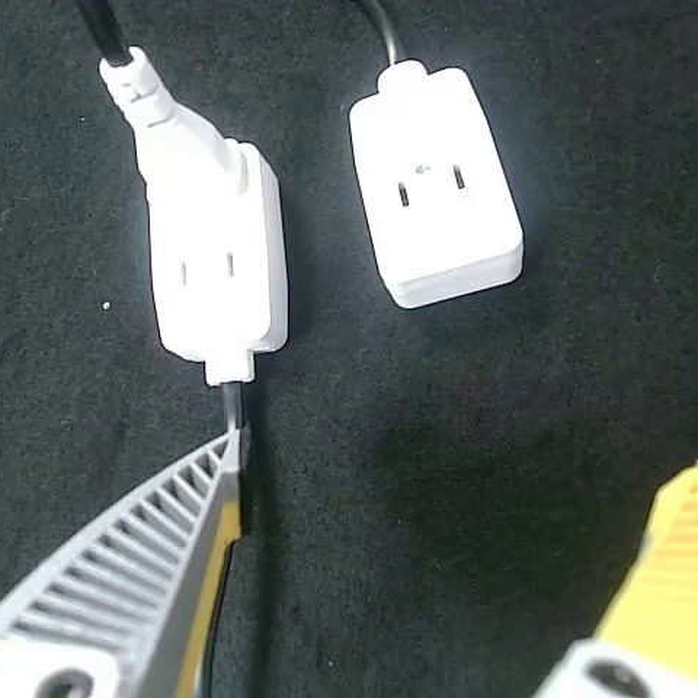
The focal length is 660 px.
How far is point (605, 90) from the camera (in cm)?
15.9
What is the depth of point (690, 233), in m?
0.147
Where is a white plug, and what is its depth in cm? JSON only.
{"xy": [444, 224], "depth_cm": 14.0}
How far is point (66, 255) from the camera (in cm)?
19.0
